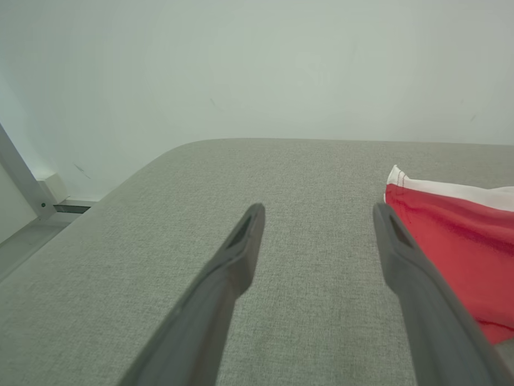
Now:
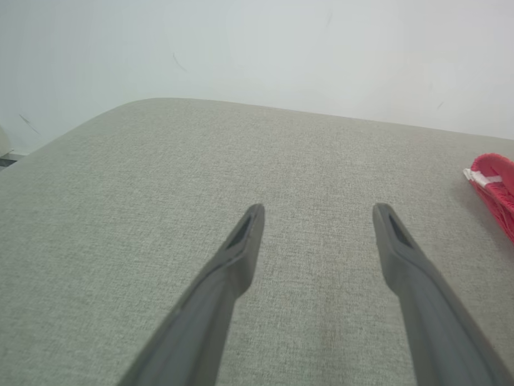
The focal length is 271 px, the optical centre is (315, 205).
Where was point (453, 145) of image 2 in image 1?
[493, 157]
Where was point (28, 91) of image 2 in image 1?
[80, 142]
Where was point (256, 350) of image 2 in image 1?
out of view
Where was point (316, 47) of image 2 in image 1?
[340, 73]
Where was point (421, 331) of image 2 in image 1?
on the gripper
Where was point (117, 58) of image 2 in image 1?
[157, 105]
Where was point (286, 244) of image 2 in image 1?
[339, 278]
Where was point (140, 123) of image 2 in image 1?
[186, 166]
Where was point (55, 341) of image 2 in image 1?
out of view
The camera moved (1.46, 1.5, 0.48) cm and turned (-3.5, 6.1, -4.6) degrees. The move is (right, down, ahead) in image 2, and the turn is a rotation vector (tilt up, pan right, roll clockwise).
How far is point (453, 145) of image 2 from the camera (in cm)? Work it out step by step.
Same point in image 1: (493, 157)
Lens distortion: small
With the camera's turn undone = (493, 157) rotated by (3.5, -6.1, 4.6) degrees = (460, 156)
Shift in y = 156 - 145 = 11 px
Pixels from centre = 156 - 205 = -49 px
Depth = (focal length × move down - pixels from centre × move ahead) / shift = (271 × 1.5 - (-49) × 0.48) / 11 = (406.5 - (-23.52)) / 11 = 430.02 / 11 = 39.1 cm
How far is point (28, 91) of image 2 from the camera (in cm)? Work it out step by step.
Same point in image 1: (80, 142)
Lens distortion: too large to triangulate
Depth by eye ≈ 63.8 cm
